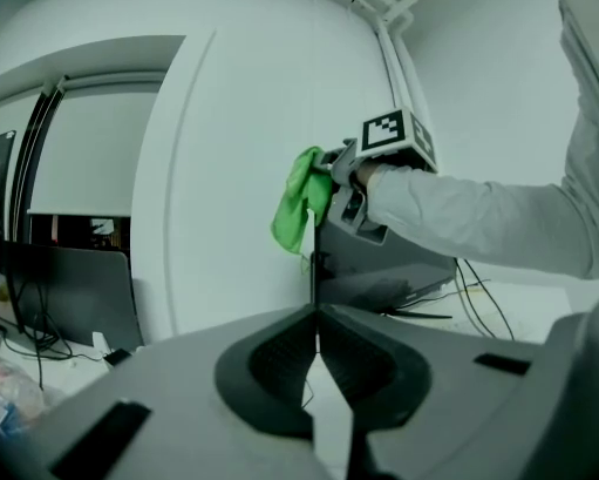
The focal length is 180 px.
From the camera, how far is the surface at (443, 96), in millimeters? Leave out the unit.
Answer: 699
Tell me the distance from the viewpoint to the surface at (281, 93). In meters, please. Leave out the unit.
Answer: 0.535
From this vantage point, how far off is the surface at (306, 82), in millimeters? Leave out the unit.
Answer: 569
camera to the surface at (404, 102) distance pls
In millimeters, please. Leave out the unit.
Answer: 694
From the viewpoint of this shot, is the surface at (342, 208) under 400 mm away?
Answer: yes
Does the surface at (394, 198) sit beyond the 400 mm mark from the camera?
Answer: no
